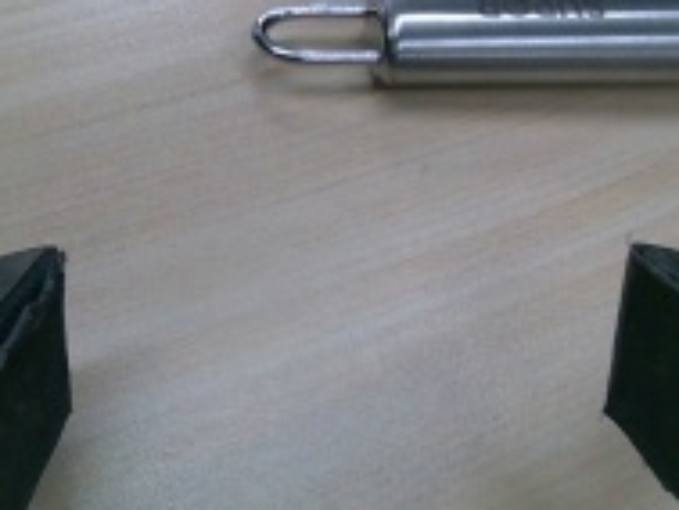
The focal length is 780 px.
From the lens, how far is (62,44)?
14.5 centimetres

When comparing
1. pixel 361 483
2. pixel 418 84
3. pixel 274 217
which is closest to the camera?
pixel 361 483

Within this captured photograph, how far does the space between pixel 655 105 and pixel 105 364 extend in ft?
0.403

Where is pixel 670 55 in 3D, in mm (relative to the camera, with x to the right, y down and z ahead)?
(66, -40, 162)

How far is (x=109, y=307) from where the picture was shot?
0.393 ft

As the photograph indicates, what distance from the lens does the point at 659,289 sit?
0.298 ft

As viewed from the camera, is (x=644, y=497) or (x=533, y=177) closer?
(x=644, y=497)

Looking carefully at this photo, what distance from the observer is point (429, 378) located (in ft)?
0.411

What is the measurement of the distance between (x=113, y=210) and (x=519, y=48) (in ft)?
0.274

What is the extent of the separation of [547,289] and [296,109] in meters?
0.056

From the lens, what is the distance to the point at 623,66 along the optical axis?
161mm

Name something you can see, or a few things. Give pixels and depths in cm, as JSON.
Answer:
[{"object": "metal utensil handle", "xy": [619, 34], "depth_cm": 15.9}]

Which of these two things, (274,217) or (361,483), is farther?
(274,217)

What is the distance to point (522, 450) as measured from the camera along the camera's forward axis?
4.82 inches

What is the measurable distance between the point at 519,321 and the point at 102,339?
68 millimetres

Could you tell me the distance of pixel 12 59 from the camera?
0.140 metres

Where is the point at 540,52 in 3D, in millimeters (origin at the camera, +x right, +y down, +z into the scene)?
(39, -40, 155)

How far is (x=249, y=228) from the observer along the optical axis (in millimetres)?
132
